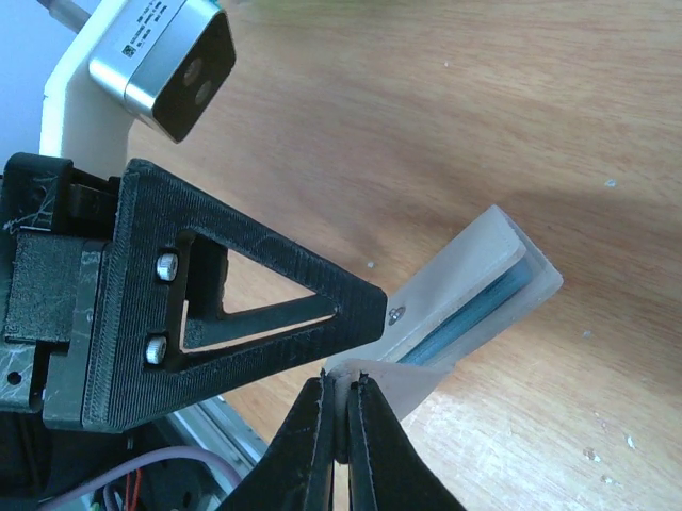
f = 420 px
Q1. What's the as-the-crow-flies distance from pixel <307, 308> to pixel <460, 108> (centimeters)? Roughly is fine.
A1. My estimate is 12 centimeters.

Q2. What's the as-the-crow-flies distance from pixel <96, 311> to pixel <212, 180> (centimeters)? Roughly is fine.
A2. My estimate is 23 centimeters.

Q3. What's the as-the-crow-flies distance from pixel <142, 394> to pixel <260, 124> (centimeters)? Roughly is fine.
A3. My estimate is 23 centimeters.

